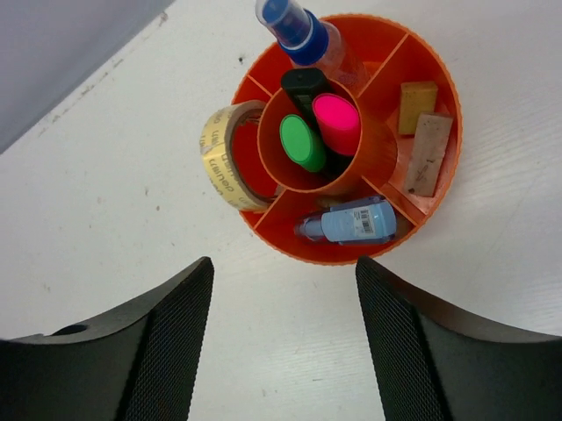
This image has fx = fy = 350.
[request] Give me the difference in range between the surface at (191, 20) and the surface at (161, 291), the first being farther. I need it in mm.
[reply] 265 mm.
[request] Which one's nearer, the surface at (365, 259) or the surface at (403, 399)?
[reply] The surface at (403, 399).
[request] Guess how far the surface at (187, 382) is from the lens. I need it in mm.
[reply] 116 mm.
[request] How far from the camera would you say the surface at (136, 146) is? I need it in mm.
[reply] 416 mm.
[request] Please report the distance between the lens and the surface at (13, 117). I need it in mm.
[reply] 533 mm.
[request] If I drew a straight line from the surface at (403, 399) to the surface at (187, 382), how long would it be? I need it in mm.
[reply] 70 mm.
